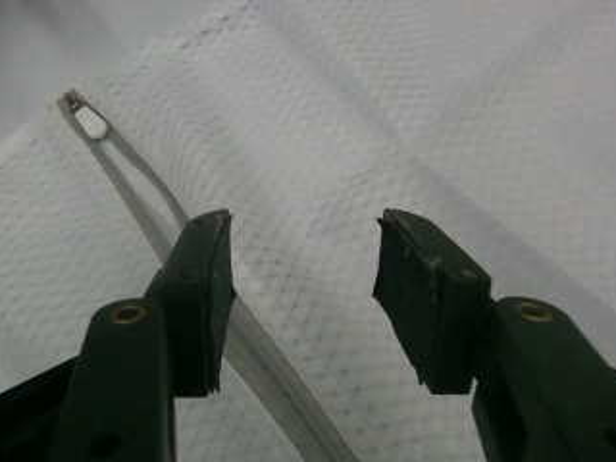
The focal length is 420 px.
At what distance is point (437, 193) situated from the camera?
0.18m

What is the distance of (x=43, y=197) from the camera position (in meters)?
0.19

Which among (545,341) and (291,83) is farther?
(291,83)

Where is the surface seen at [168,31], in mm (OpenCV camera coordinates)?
(-79, -112, 231)

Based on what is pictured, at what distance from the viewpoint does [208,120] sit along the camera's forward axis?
19.9 centimetres

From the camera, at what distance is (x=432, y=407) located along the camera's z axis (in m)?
0.15

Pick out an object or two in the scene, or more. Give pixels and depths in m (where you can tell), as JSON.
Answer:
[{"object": "zipper", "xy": [135, 183], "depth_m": 0.193}, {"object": "mesh", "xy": [414, 126]}]

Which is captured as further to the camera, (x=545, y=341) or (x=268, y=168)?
(x=268, y=168)

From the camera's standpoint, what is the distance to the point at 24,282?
173 mm

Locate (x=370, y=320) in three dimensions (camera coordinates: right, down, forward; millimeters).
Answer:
(23, 34, 159)

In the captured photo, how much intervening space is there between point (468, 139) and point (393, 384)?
0.11 metres

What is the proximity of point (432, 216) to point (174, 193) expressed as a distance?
0.368 feet

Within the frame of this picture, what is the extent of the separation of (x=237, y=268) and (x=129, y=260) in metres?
0.05

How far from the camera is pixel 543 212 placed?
0.576 ft

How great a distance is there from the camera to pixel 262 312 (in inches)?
6.19

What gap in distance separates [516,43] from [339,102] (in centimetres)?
9.6

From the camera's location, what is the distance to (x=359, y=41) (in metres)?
0.22

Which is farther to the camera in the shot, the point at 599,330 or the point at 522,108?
the point at 522,108
